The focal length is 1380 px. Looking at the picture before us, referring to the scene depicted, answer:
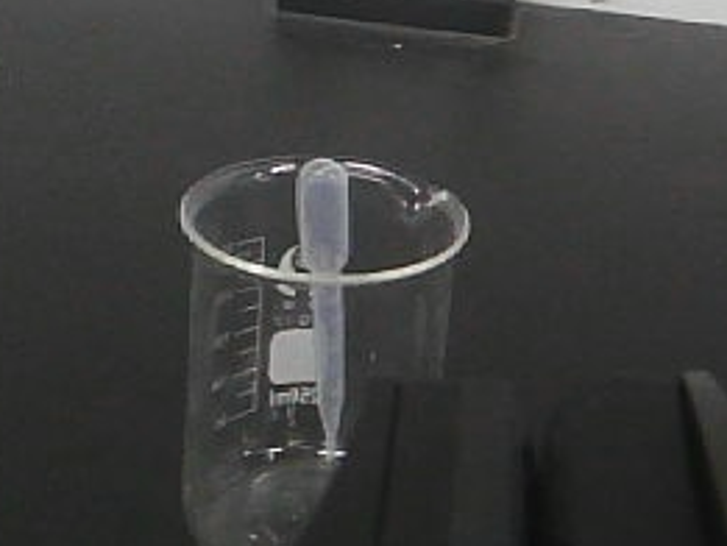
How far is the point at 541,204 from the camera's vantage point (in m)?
0.614

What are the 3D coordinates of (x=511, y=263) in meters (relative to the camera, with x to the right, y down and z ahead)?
(0.060, -0.004, 0.558)

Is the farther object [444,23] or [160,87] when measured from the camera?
[444,23]

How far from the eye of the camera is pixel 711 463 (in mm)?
99

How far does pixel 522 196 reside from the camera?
0.619 m

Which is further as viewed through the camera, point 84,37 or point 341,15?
point 341,15

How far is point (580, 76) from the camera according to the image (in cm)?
77.7

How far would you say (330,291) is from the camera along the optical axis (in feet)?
1.101

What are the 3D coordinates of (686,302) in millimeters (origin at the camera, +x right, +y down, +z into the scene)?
(127, 12, 536)

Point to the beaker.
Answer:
(316,355)

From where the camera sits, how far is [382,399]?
0.114 meters

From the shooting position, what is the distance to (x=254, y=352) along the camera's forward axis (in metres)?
0.351

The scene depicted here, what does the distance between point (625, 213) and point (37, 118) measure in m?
0.278

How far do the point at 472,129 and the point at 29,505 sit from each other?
35.0 centimetres

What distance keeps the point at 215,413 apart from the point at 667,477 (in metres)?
0.280

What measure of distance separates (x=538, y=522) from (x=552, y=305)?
0.431m

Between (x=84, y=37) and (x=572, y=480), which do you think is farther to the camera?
(x=84, y=37)

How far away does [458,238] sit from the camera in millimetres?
364
